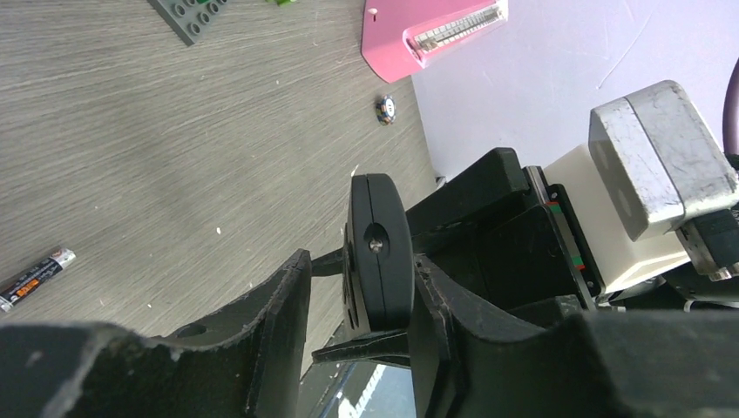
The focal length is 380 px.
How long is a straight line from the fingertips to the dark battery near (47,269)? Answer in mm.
roughly 194 mm
